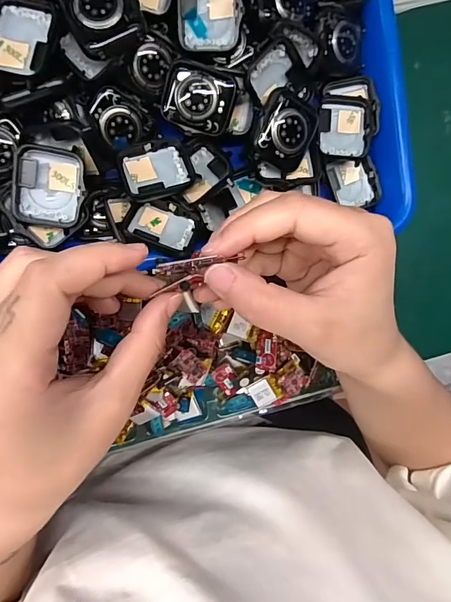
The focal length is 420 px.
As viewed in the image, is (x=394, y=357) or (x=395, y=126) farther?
(x=395, y=126)

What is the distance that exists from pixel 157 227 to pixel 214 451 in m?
0.176

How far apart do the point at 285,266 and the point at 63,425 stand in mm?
133

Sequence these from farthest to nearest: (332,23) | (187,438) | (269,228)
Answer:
(187,438), (332,23), (269,228)

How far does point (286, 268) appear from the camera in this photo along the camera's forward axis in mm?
225

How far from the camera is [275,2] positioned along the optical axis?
0.801 ft

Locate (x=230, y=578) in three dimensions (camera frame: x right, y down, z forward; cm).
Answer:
(0.3, 13.8, 20.7)

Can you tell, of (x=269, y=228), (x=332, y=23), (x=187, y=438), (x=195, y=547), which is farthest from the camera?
(x=187, y=438)

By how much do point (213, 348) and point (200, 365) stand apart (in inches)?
0.62

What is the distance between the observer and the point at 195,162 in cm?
25.9

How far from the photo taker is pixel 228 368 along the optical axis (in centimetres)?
27.8

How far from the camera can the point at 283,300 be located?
0.177 metres

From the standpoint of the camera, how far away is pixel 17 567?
0.815 feet

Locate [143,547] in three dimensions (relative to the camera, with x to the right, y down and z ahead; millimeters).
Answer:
(-45, 134, 226)

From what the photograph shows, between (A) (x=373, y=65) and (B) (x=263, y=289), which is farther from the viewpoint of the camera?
(A) (x=373, y=65)

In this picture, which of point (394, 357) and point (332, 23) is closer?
point (394, 357)

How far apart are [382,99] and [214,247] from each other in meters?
0.195

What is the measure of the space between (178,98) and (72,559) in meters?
0.267

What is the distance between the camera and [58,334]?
0.142 m

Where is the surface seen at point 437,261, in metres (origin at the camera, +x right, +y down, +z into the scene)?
(0.175, -0.032, 0.343)

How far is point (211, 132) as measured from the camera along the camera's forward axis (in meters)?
0.248

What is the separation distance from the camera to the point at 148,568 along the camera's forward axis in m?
0.213

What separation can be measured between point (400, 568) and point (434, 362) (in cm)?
61.2
